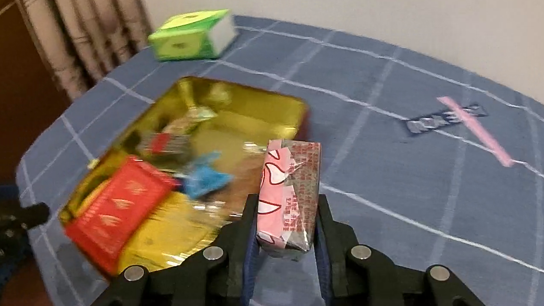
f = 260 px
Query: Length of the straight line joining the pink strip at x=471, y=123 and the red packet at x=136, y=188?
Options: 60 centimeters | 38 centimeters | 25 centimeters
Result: 38 centimeters
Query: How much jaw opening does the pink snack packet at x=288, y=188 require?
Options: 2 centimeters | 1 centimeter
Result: 2 centimeters
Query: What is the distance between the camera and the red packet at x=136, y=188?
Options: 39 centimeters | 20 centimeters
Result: 20 centimeters
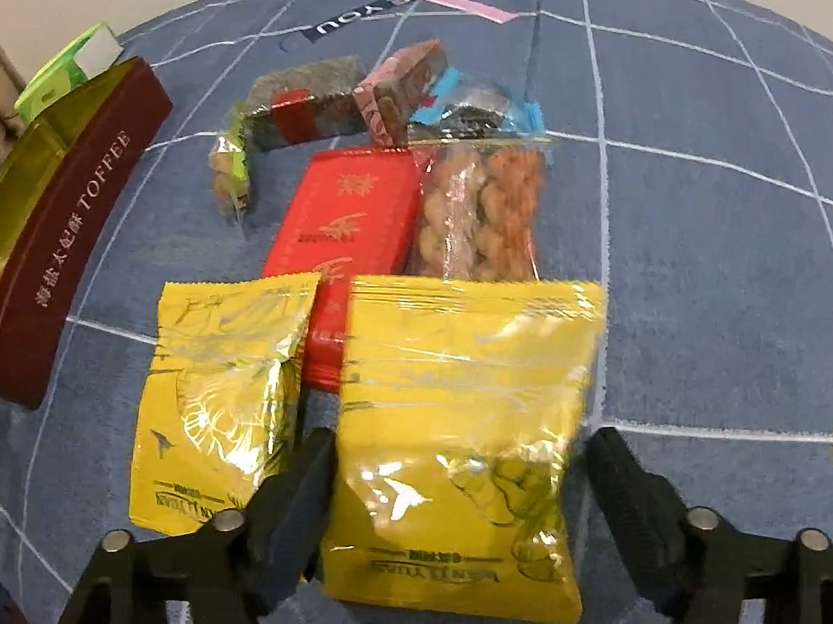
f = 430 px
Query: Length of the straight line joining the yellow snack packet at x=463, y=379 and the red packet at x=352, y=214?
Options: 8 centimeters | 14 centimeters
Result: 8 centimeters
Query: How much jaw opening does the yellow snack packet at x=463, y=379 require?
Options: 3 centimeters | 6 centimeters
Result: 6 centimeters
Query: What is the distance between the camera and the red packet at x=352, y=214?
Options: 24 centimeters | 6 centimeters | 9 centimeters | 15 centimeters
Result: 15 centimeters
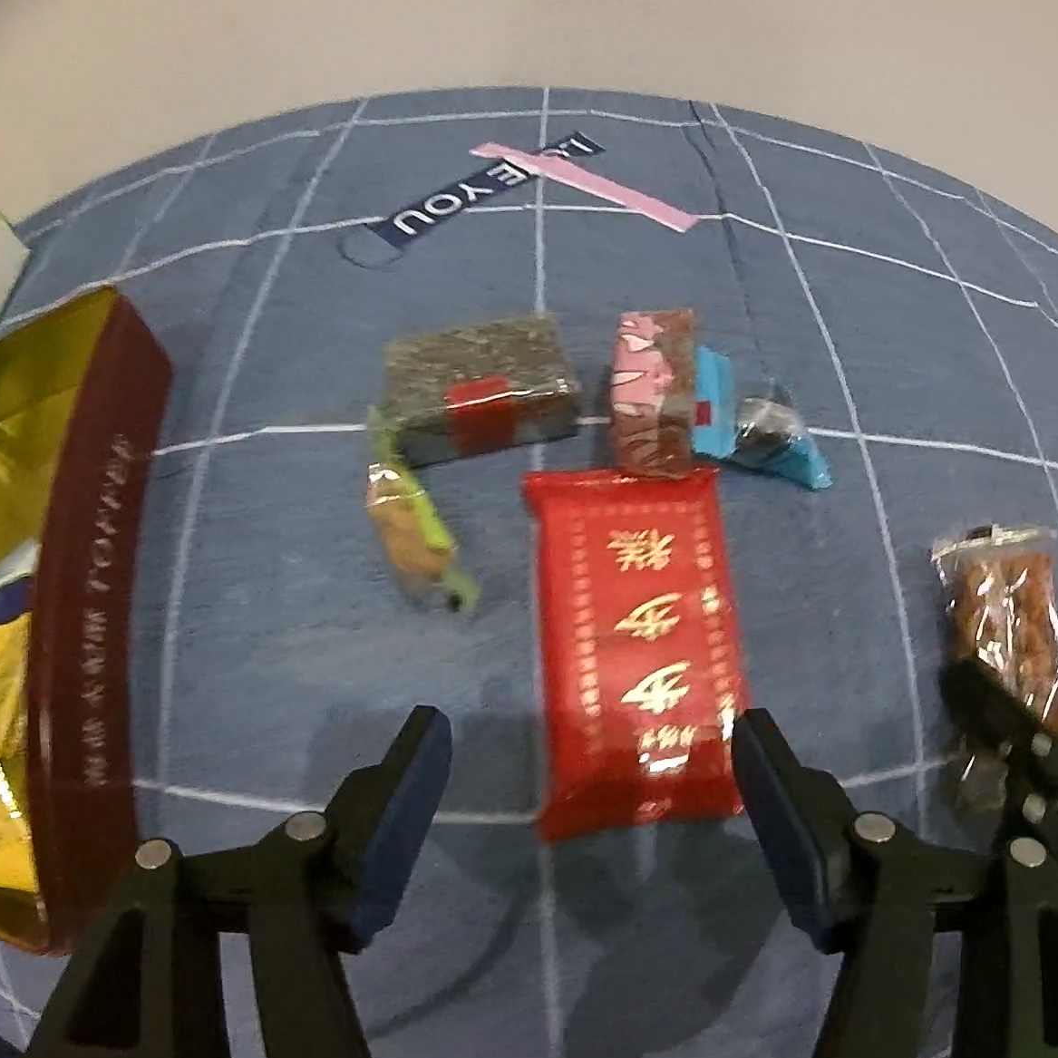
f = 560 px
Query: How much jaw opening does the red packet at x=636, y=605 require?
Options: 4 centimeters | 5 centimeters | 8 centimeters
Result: 5 centimeters
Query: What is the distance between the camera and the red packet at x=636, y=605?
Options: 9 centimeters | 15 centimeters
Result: 15 centimeters
